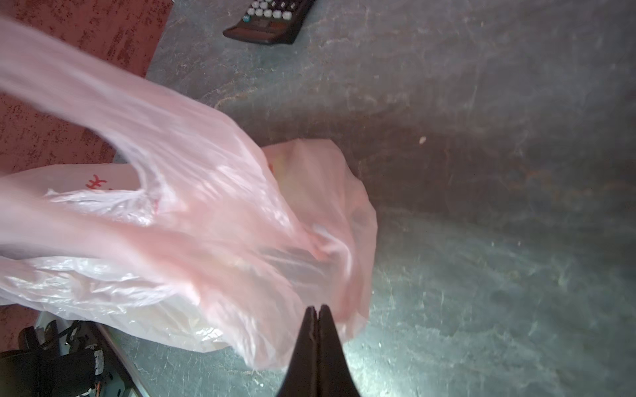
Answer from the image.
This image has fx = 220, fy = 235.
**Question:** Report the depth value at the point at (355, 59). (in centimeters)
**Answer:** 29.6 cm.

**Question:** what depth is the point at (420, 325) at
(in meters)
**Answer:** 0.208 m.

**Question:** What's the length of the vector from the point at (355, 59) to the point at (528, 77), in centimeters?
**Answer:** 18.2 cm.

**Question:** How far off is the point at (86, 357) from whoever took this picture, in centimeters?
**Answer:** 36.8 cm.

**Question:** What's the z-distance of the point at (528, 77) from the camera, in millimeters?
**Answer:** 209 mm.

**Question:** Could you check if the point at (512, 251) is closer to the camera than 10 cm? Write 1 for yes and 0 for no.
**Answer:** 0

